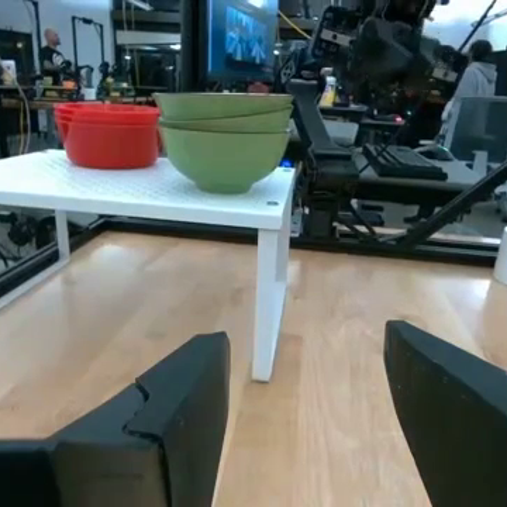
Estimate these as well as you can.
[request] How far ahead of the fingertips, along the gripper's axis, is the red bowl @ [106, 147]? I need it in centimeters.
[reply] 38.0 cm
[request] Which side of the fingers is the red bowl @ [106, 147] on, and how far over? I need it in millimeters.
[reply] 170 mm left
